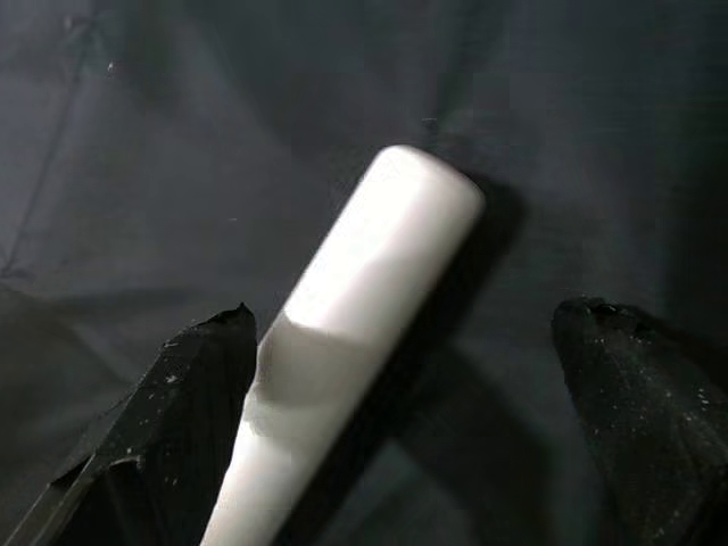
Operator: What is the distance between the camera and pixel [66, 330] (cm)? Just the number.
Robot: 16.8
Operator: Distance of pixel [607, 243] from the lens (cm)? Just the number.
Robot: 10.3
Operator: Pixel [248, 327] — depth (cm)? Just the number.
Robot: 9.9
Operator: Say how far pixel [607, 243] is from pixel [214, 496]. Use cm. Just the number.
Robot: 9.6
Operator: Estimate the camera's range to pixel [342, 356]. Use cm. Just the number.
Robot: 10.3
